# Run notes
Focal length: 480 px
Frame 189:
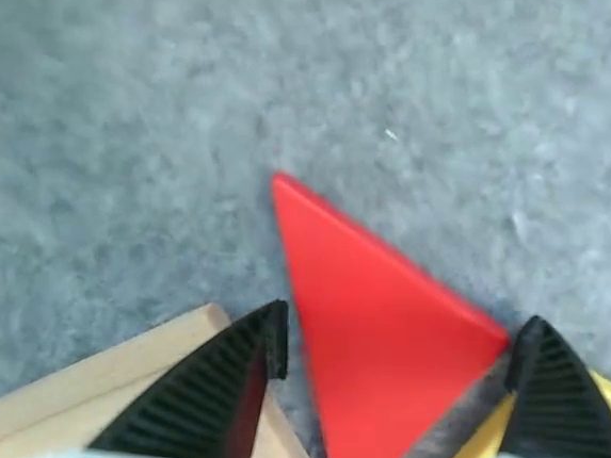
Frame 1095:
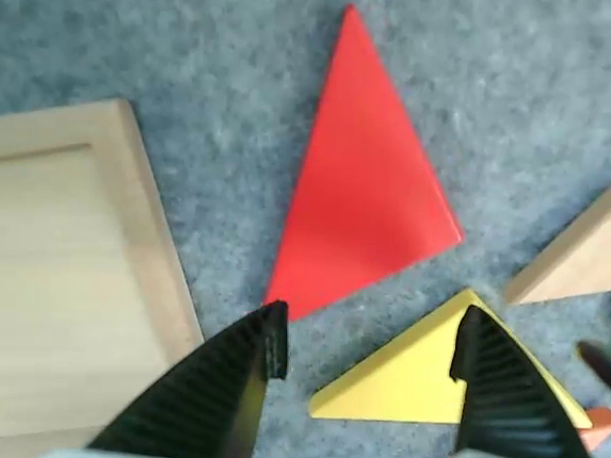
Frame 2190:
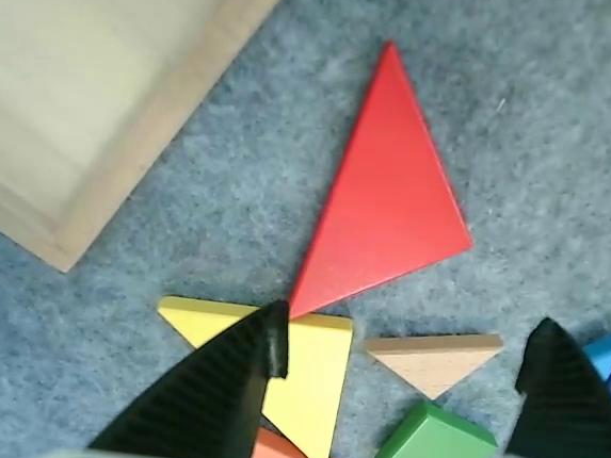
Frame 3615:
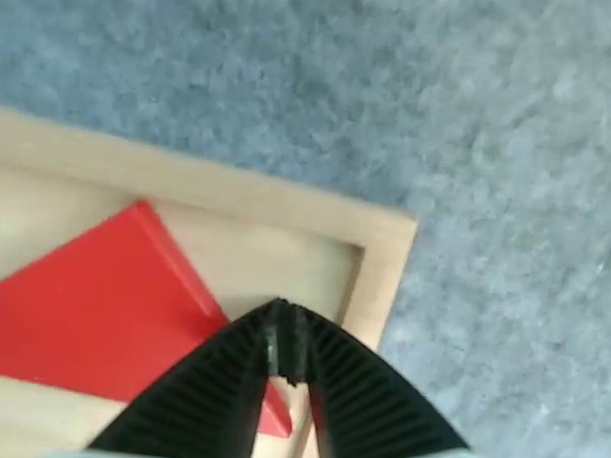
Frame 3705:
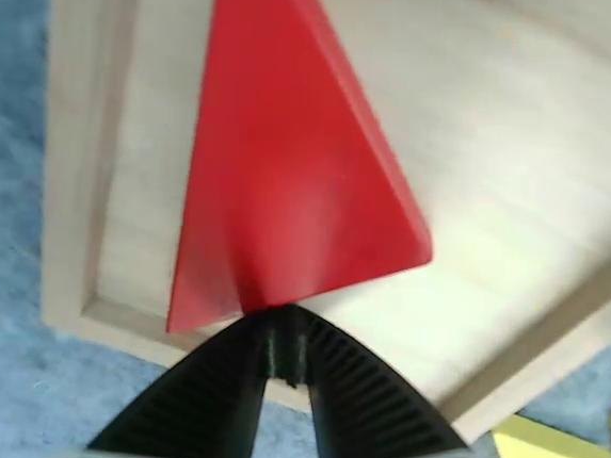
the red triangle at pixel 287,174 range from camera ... 9cm
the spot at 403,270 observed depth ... 10cm
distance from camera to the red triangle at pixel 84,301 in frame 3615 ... 11cm
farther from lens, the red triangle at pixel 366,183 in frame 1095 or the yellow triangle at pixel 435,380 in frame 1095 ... the yellow triangle
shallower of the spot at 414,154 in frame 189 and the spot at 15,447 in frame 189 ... the spot at 414,154 in frame 189
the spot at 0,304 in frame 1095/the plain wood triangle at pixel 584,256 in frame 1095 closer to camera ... the plain wood triangle at pixel 584,256 in frame 1095
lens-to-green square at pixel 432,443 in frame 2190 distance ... 19cm
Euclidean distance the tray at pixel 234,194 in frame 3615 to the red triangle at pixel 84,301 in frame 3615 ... 4cm
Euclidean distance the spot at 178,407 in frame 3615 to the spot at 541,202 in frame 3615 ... 9cm
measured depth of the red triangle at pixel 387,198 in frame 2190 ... 15cm
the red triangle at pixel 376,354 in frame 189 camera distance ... 12cm
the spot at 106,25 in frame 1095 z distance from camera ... 12cm
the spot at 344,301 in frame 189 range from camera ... 12cm
